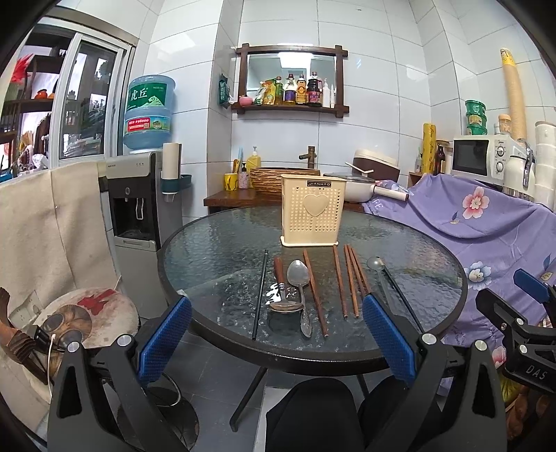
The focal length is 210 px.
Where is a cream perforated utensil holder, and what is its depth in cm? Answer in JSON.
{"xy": [311, 200], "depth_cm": 44.9}
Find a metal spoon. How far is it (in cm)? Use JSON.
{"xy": [298, 273], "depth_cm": 34.1}
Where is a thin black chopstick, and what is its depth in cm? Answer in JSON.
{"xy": [265, 259], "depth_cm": 41.5}
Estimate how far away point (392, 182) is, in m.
1.016
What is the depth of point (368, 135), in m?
1.263
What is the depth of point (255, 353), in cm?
20.5
